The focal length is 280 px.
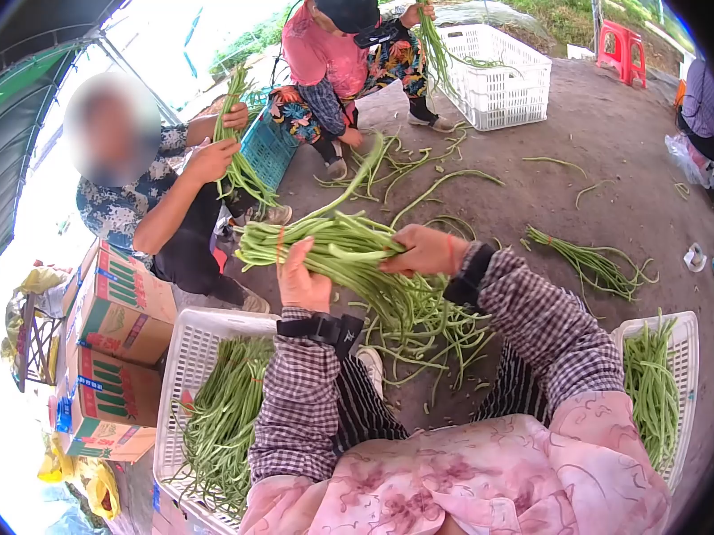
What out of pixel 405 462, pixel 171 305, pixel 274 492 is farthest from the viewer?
pixel 171 305

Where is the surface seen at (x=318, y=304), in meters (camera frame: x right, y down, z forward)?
(-0.049, 0.048, 0.346)

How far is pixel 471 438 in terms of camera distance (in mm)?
263

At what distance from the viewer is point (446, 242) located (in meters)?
0.32

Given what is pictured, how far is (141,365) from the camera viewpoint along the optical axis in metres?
0.96

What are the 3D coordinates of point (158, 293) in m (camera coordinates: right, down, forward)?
(-0.963, 0.127, 1.076)

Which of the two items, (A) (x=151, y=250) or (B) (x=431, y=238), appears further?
(A) (x=151, y=250)

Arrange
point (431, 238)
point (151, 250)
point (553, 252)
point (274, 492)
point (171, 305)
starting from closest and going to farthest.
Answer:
1. point (274, 492)
2. point (431, 238)
3. point (151, 250)
4. point (553, 252)
5. point (171, 305)

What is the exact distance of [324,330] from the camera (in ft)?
1.09

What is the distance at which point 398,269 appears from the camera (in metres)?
0.36

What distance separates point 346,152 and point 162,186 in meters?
0.76

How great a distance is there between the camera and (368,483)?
22.6 centimetres

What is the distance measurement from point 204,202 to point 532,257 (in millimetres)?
1063

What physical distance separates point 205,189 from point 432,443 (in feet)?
3.02

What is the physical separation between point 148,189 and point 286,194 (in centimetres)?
62.6

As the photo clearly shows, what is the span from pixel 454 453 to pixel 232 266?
1.10 meters

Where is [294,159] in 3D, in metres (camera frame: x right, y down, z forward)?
(-0.304, -0.534, 1.256)

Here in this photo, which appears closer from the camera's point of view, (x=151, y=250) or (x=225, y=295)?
(x=151, y=250)

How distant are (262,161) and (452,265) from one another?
3.460 feet

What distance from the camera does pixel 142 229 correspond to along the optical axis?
0.53m

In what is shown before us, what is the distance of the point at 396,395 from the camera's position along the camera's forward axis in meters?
0.69

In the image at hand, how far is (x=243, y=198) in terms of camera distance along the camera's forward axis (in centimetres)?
99.2
